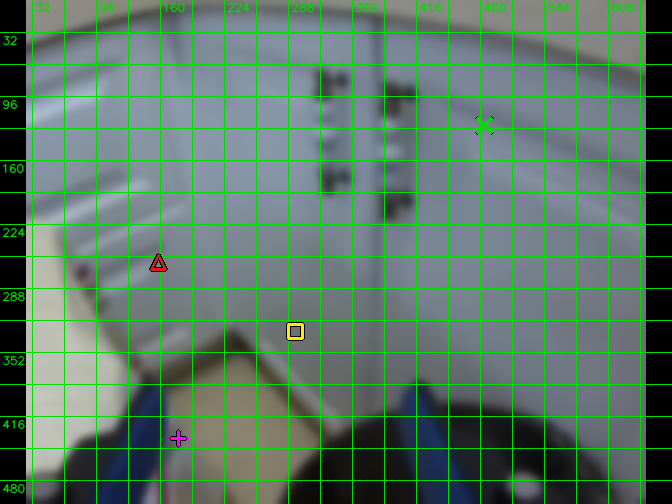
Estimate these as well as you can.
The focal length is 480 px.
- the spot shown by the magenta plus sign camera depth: 26.7 cm
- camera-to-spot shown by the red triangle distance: 77.3 cm
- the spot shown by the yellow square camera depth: 70.5 cm
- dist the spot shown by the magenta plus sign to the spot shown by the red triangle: 55.4 cm
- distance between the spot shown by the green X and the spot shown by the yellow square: 47.2 cm
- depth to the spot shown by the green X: 31.2 cm
